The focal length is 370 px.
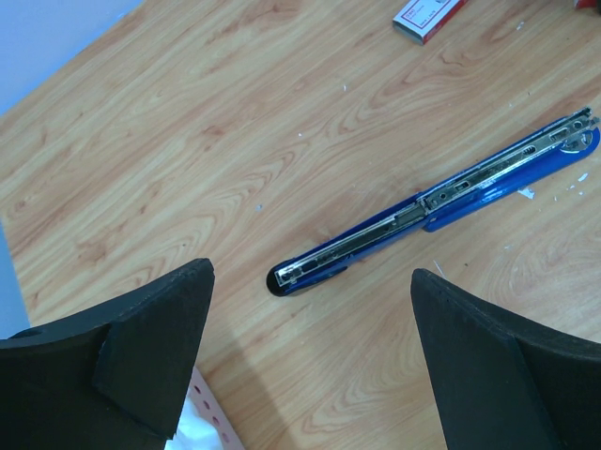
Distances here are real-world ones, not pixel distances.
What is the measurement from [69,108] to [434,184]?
45.6 cm

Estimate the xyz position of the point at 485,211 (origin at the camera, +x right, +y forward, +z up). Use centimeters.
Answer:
(14.8, 30.0, 1.4)

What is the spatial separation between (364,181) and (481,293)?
0.444 ft

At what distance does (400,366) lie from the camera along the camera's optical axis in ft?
0.951

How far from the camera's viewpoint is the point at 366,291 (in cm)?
31.1

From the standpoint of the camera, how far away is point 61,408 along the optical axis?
0.066 meters

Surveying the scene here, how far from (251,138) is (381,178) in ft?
0.468

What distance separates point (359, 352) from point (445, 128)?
8.24 inches

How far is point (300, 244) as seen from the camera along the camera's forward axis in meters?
0.337

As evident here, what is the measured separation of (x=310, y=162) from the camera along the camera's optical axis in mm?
355

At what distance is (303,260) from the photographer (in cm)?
30.4

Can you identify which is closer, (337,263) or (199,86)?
(337,263)

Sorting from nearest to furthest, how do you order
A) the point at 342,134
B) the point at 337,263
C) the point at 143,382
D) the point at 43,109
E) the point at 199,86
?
the point at 143,382
the point at 337,263
the point at 342,134
the point at 199,86
the point at 43,109

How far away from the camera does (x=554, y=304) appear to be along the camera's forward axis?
0.888 feet

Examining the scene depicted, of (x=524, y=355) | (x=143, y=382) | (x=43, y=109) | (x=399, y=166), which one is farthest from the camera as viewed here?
(x=43, y=109)

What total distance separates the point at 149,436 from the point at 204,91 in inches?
15.13

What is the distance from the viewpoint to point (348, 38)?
0.376 metres

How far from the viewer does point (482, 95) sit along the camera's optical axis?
324 mm

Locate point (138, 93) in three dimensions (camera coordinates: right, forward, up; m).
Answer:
(-0.202, 0.438, 0.163)

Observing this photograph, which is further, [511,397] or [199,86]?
[199,86]

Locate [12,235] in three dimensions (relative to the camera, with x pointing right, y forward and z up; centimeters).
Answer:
(-35.7, 44.0, -0.9)

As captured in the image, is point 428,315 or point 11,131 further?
point 11,131

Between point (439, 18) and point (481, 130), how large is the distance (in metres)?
0.119
